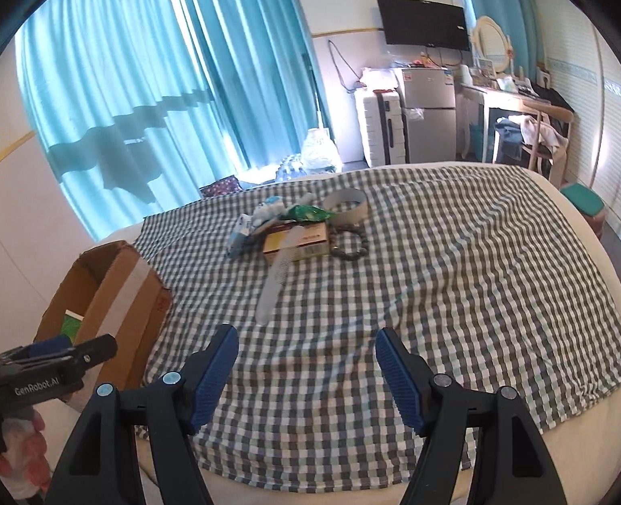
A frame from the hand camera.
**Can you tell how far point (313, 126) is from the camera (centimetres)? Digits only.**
197.1

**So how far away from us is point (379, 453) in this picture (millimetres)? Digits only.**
183

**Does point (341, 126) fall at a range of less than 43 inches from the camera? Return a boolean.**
false

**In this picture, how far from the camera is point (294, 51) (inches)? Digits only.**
59.6

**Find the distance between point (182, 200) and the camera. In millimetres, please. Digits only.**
1368

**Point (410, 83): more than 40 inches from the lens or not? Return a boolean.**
true

